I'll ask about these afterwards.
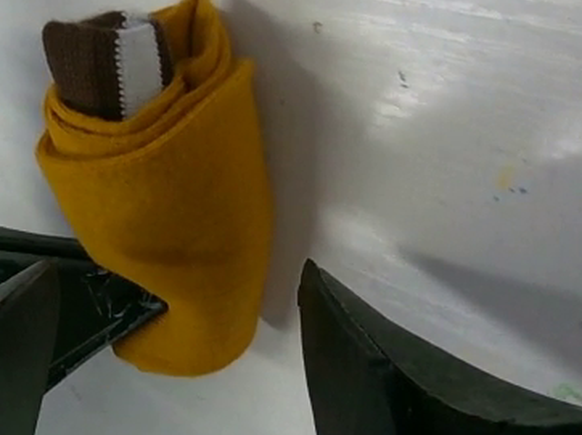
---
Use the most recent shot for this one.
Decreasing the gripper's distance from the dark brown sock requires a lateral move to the left.
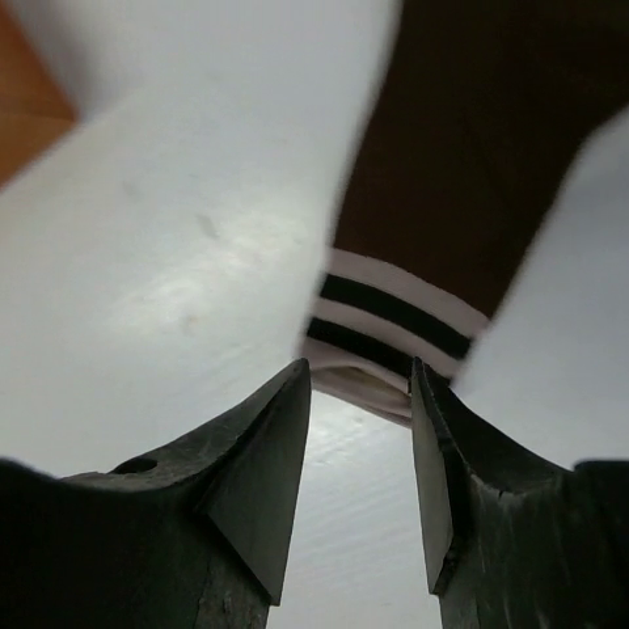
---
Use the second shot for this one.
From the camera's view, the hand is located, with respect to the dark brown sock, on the left.
